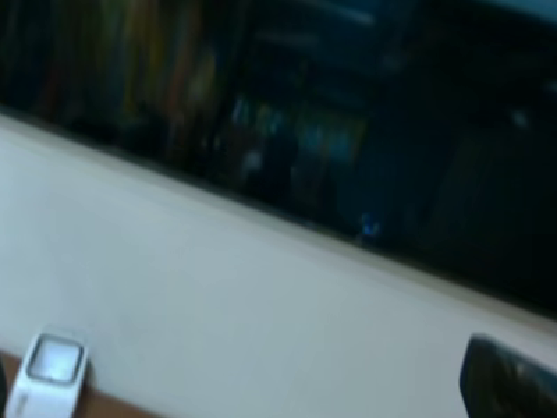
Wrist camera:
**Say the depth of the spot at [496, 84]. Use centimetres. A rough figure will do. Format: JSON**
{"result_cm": 64}

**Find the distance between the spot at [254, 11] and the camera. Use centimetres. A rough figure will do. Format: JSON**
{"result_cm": 64}

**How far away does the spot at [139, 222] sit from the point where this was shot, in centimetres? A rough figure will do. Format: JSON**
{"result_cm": 71}

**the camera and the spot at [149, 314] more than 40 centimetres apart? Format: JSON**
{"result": true}

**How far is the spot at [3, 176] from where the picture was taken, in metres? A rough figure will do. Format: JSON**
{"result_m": 0.70}

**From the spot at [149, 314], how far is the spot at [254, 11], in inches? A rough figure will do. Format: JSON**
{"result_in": 20}

